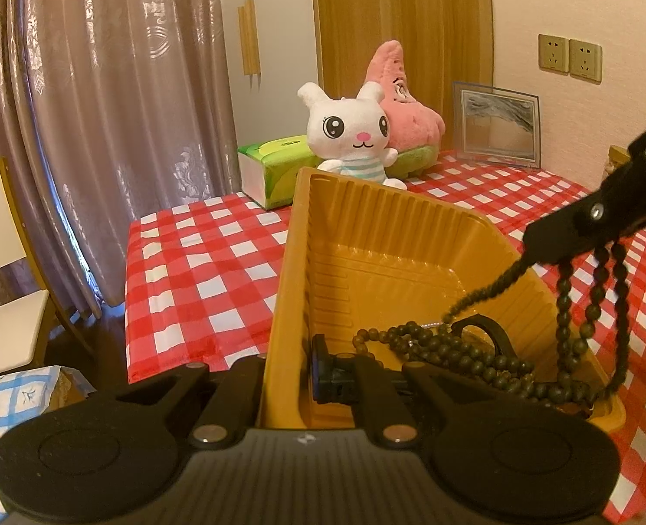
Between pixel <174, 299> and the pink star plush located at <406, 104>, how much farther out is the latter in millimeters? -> Roughly 177 millimeters.
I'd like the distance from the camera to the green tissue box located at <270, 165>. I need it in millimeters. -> That's 415 millimeters.
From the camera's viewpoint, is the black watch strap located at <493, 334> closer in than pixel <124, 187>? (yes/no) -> yes
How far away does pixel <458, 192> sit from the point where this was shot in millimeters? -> It's 503 millimeters away.
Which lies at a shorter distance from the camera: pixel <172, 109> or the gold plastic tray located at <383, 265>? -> I'd say the gold plastic tray located at <383, 265>.
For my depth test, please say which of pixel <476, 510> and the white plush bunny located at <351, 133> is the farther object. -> the white plush bunny located at <351, 133>
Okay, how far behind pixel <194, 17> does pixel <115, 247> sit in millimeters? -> Pixel <115, 247> sits 294 millimeters further back.
